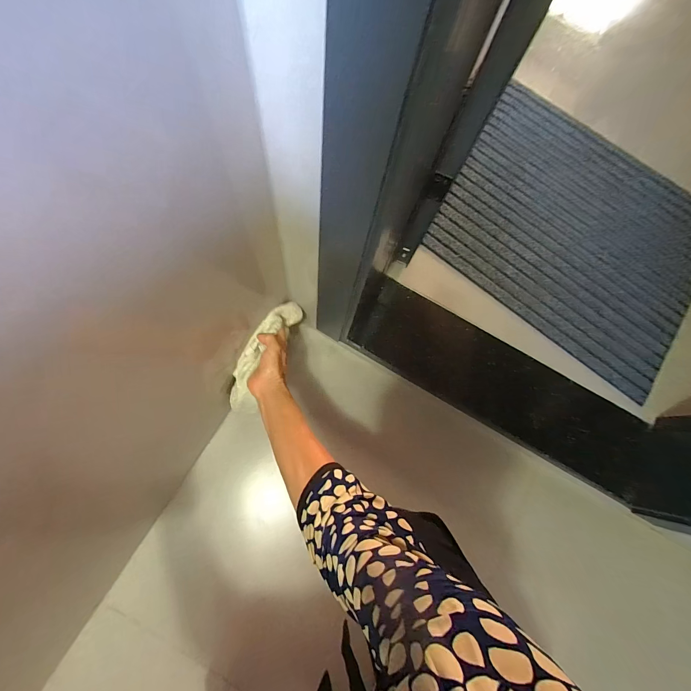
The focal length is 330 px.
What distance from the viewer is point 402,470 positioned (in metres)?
0.710

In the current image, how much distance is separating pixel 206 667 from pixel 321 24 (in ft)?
2.727

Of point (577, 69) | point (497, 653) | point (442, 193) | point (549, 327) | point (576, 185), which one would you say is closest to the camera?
point (497, 653)

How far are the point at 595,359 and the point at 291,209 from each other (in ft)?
2.313

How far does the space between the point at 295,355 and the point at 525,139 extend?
0.793 meters

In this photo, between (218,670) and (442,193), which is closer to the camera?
(442,193)

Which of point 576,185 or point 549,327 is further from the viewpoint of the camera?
point 576,185

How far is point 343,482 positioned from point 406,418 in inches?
13.71

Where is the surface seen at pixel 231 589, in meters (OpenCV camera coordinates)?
(-0.203, 0.437, 0.586)

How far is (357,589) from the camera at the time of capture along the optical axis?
0.267 metres

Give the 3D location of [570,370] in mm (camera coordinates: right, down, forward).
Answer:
(492, 56, 717)

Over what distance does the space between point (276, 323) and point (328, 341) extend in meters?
0.177

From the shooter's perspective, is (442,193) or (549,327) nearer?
(442,193)

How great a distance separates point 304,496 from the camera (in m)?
0.383

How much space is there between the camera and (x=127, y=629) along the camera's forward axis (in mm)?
550

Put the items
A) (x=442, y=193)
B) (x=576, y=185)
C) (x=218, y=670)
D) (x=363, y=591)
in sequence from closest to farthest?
(x=363, y=591) < (x=442, y=193) < (x=218, y=670) < (x=576, y=185)

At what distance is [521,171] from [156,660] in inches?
49.74

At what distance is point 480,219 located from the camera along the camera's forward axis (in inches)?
29.78

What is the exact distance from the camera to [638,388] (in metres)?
0.675

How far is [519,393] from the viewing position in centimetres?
69.3

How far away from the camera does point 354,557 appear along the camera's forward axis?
28.9cm

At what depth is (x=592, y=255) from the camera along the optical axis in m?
0.734

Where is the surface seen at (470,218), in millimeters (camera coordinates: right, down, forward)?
(288, -292, 755)
